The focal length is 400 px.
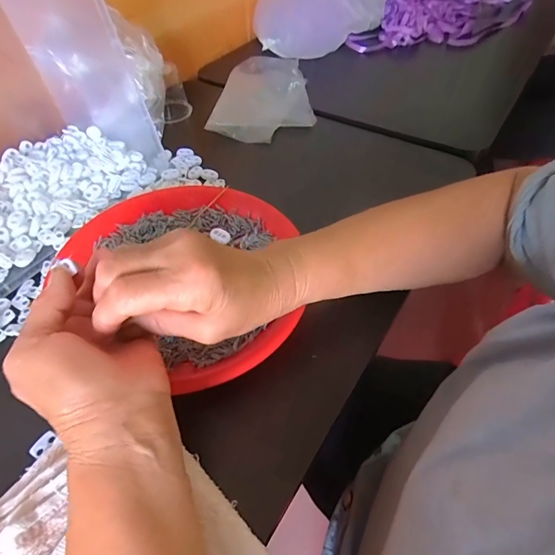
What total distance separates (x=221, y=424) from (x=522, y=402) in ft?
0.701

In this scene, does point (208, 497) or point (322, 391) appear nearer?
point (208, 497)

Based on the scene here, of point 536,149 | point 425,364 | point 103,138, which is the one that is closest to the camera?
point 103,138

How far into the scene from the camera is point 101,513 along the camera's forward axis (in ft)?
0.597

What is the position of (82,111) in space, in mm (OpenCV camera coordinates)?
(-241, -205, 488)

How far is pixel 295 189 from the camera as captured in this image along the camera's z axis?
1.976 ft

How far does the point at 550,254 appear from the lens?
265mm

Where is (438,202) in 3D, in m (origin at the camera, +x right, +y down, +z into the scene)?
(0.136, -0.063, 0.334)

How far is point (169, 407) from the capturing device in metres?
0.230

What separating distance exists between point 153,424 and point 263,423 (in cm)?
12.8

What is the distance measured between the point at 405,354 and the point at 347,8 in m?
0.845

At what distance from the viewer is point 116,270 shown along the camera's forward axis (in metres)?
0.234

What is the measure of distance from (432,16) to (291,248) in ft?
2.596

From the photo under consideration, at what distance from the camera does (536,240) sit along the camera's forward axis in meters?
0.276

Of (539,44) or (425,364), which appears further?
(539,44)

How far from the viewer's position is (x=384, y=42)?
0.750 m

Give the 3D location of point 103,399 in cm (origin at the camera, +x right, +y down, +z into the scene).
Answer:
(-9.1, 6.4, 20.7)

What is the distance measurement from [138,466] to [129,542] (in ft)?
0.105

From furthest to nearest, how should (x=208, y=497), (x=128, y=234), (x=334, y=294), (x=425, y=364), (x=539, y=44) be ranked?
1. (x=539, y=44)
2. (x=425, y=364)
3. (x=128, y=234)
4. (x=334, y=294)
5. (x=208, y=497)

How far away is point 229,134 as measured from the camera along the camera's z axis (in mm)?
550

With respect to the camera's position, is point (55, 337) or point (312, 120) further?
point (312, 120)

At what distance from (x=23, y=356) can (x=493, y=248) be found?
338 mm

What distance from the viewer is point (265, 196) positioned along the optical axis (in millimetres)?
607
